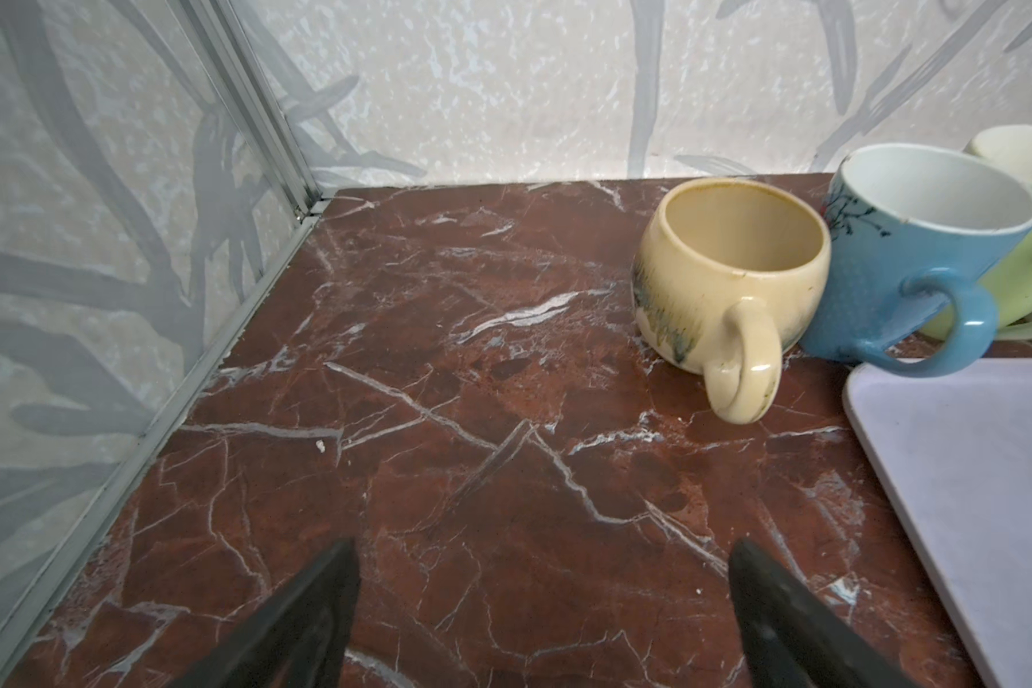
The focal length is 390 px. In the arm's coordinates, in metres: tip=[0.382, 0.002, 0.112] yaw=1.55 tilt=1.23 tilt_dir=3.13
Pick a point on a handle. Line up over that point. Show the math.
Handle: at (743, 388)
Spot straight below the gripper: (556, 642)
Gap right in the picture ≈ 0.085 m
Gap up in the picture ≈ 0.074 m
Picture right, in the arm's axes = (cos(yaw), sin(yaw)) = (cos(1.55), sin(1.55)) = (0.021, 1.000)
Picture up, in the arm's axes = (-sin(yaw), cos(yaw)) = (-1.000, 0.021)
Move = gap right × picture right + gap up × picture up = 0.085 × (0.021, 1.000) + 0.074 × (-1.000, 0.021) = (-0.072, 0.087) m
Target = tip + move = (0.382, 0.002) + (-0.072, 0.087) = (0.310, 0.089) m
Length of the move = √((-0.072)² + 0.087²) = 0.113 m
Lined up before the move (within 0.02 m)? 0.113 ≥ 0.02, so no
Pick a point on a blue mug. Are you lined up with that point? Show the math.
Blue mug: at (903, 223)
Spot straight below the gripper: (556, 642)
Gap right in the picture ≈ 0.164 m
Gap up in the picture ≈ 0.126 m
Picture right, in the arm's axes = (cos(yaw), sin(yaw)) = (cos(1.55), sin(1.55)) = (0.021, 1.000)
Picture up, in the arm's axes = (-sin(yaw), cos(yaw)) = (-1.000, 0.021)
Move = gap right × picture right + gap up × picture up = 0.164 × (0.021, 1.000) + 0.126 × (-1.000, 0.021) = (-0.123, 0.167) m
Target = tip + move = (0.382, 0.002) + (-0.123, 0.167) = (0.259, 0.169) m
Length of the move = √((-0.123)² + 0.167²) = 0.207 m
Lined up (within 0.02 m)? 0.207 ≥ 0.02, so no
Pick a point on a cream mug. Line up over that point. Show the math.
Cream mug: at (735, 218)
Spot straight below the gripper: (556, 642)
Gap right in the picture ≈ 0.119 m
Gap up in the picture ≈ 0.188 m
Picture right, in the arm's axes = (cos(yaw), sin(yaw)) = (cos(1.55), sin(1.55)) = (0.021, 1.000)
Picture up, in the arm's axes = (-sin(yaw), cos(yaw)) = (-1.000, 0.021)
Move = gap right × picture right + gap up × picture up = 0.119 × (0.021, 1.000) + 0.188 × (-1.000, 0.021) = (-0.186, 0.123) m
Target = tip + move = (0.382, 0.002) + (-0.186, 0.123) = (0.196, 0.125) m
Length of the move = √((-0.186)² + 0.123²) = 0.223 m
Lined up before the move (within 0.02 m)? 0.223 ≥ 0.02, so no
